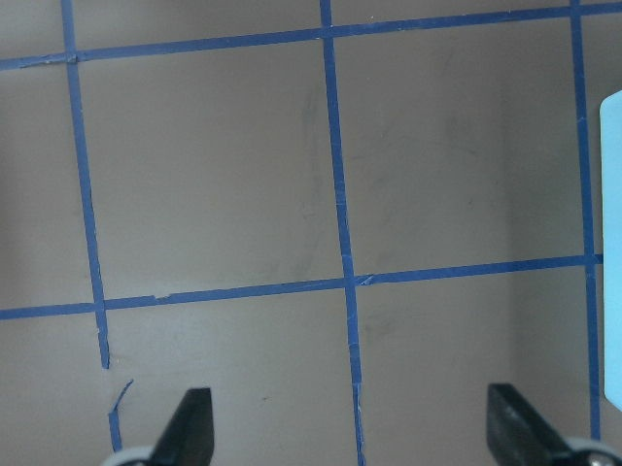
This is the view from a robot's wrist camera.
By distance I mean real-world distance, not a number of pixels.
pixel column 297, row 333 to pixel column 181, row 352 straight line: 4.6 inches
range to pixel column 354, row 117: 16.8 inches
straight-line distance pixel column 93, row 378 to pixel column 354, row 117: 14.2 inches
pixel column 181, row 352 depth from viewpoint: 17.4 inches
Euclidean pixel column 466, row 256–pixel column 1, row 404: 19.1 inches
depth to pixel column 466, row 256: 17.3 inches
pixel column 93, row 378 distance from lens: 17.5 inches
